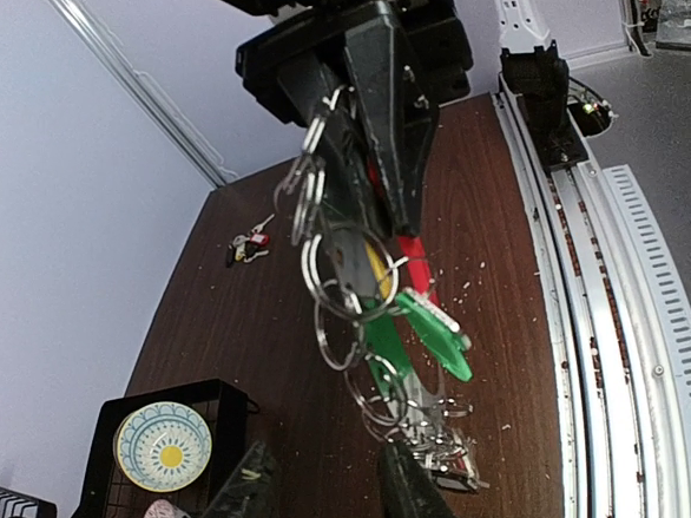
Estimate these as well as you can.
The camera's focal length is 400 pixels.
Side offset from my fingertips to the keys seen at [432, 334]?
It comes to 1.1 inches to the right.
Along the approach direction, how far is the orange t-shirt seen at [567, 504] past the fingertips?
The camera can't see the orange t-shirt from here.
